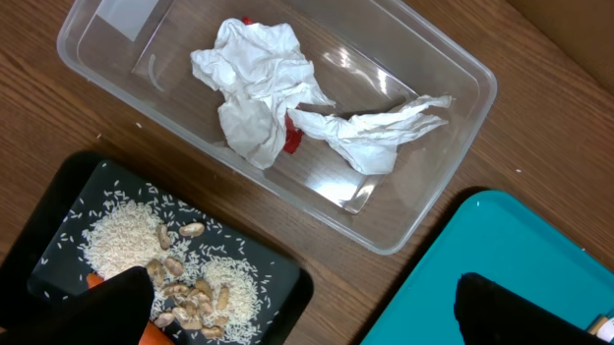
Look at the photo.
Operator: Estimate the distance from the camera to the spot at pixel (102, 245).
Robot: About 331 mm
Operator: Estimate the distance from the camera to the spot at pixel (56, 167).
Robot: About 327 mm
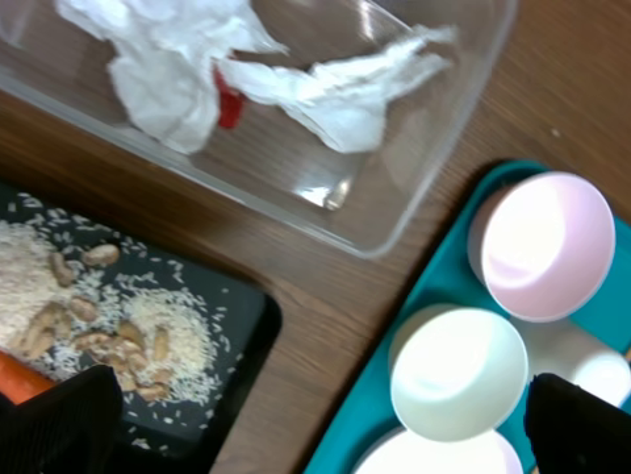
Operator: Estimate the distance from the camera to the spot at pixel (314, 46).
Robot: About 322 mm
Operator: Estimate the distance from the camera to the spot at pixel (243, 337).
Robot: About 354 mm
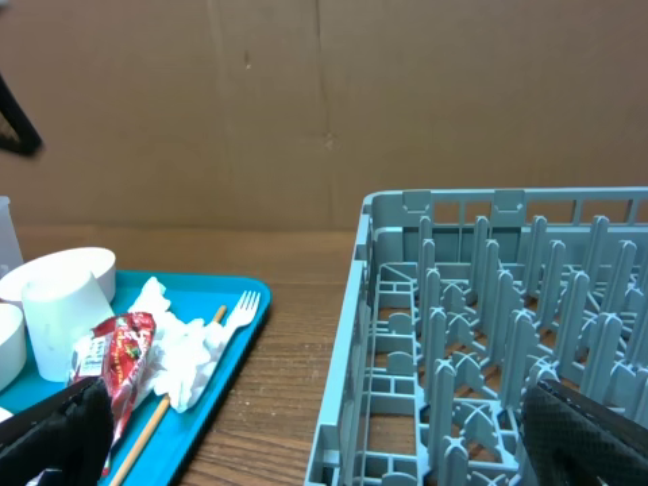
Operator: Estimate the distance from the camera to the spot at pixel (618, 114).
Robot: About 512 mm
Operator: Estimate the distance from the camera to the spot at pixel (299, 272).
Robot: About 542 mm
